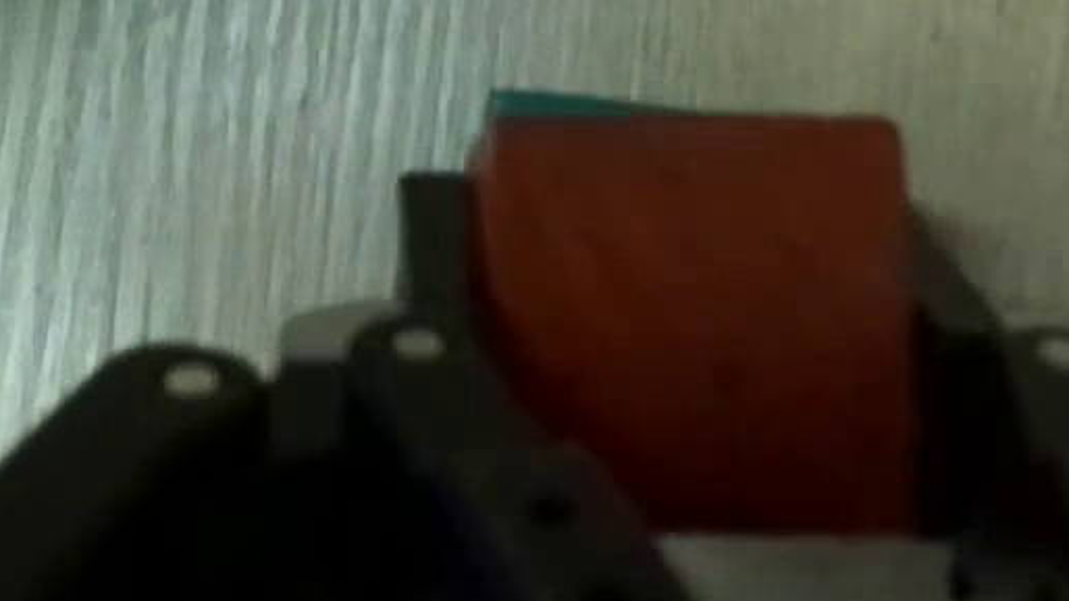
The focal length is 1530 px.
For a two-finger grasp, how wide is the orange block? Answer in cm. No need to be exact.
4 centimetres

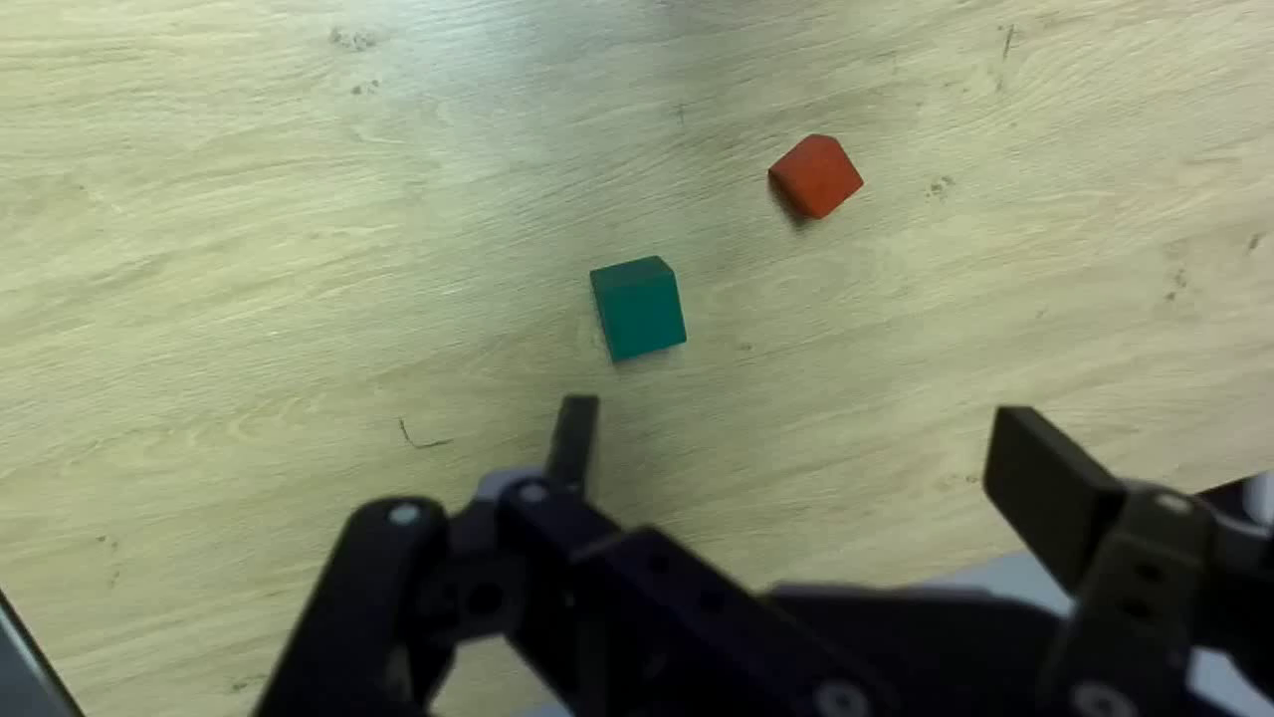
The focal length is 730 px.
For a two-finger grasp, how wide is the green block near (644, 314)? Answer in cm. No need to be exact.
6 centimetres

